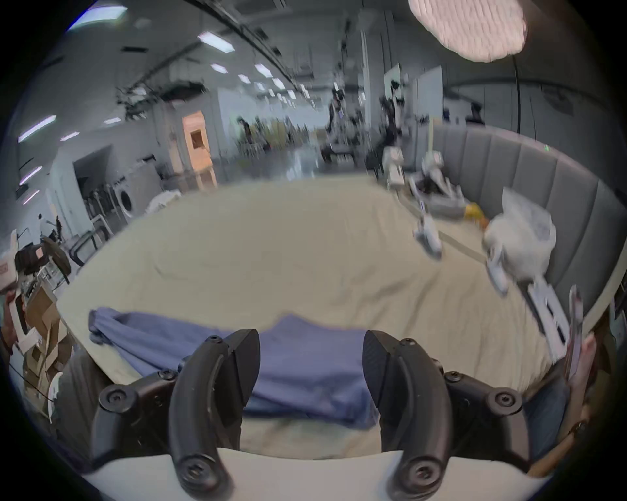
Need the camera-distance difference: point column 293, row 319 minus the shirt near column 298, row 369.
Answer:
Around 76 mm.
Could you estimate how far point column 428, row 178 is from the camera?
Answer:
Around 660 mm.
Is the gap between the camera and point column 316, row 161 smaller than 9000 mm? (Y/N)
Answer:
Y.
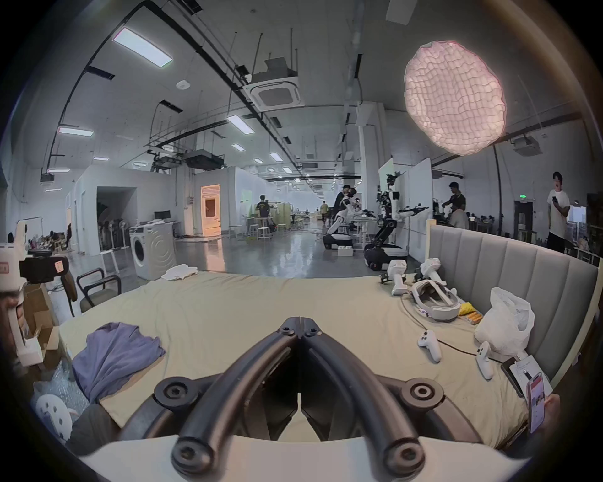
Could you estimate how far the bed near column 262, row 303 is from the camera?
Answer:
Around 809 mm.
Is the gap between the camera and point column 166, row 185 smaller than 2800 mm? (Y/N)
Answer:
N.
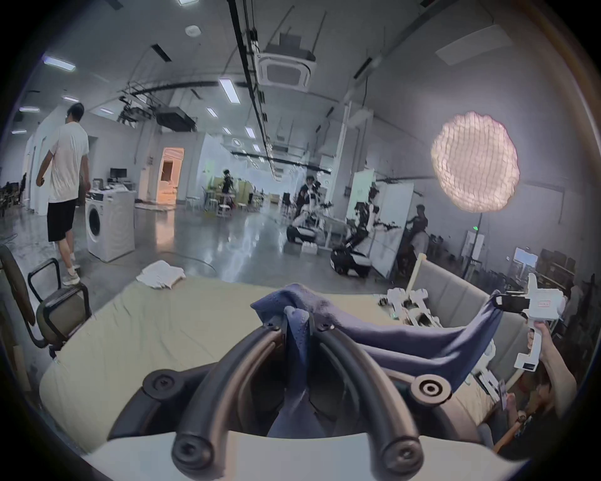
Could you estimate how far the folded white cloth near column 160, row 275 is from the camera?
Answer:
Around 812 mm.
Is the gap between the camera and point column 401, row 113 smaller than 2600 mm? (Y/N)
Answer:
N.
